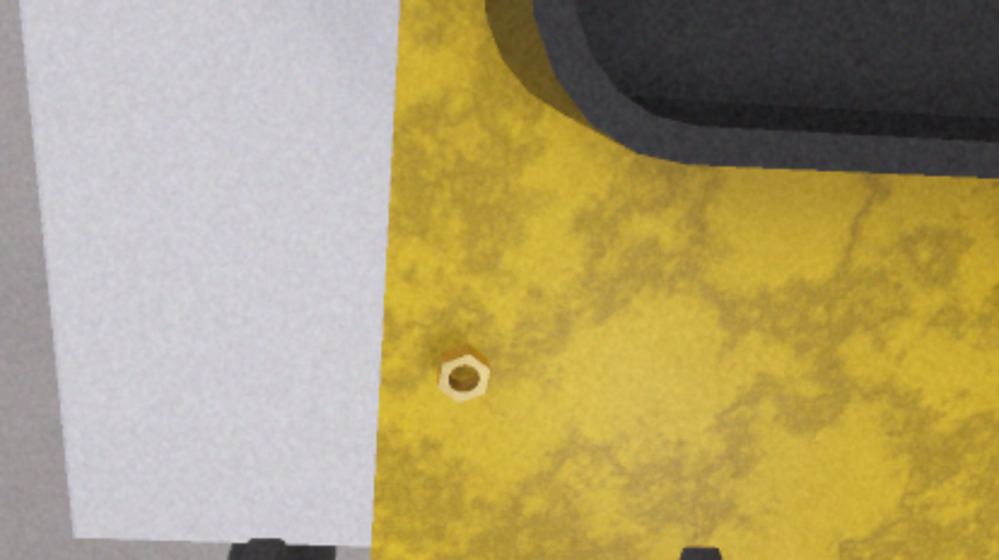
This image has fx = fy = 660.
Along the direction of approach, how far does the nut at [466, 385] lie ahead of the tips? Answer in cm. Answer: 9.2 cm.
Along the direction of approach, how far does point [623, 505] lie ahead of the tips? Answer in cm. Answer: 9.7 cm.
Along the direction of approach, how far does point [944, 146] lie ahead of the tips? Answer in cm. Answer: 5.8 cm.
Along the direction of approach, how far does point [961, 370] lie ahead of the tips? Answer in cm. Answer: 12.3 cm.
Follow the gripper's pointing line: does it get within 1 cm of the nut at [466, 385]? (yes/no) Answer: No.
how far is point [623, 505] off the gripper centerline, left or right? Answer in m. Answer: Right 0.055 m.
